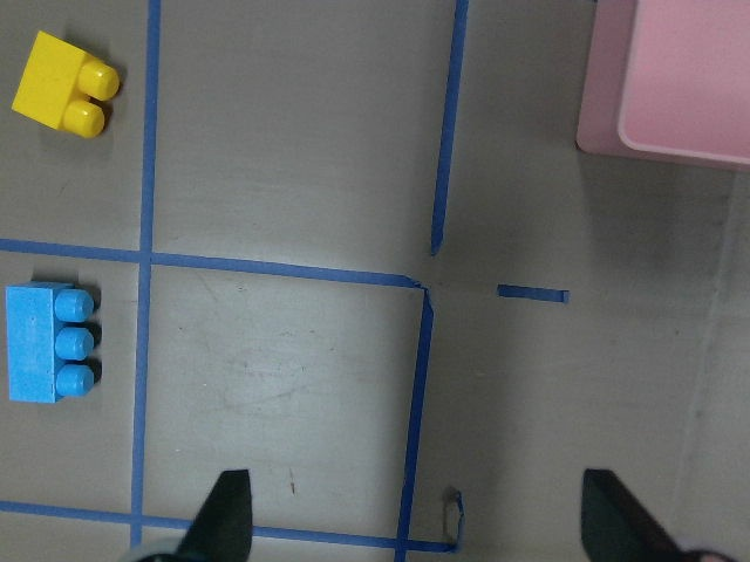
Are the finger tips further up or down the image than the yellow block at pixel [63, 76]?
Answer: down
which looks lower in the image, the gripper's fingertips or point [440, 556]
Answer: point [440, 556]
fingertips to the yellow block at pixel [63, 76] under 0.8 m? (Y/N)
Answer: Y
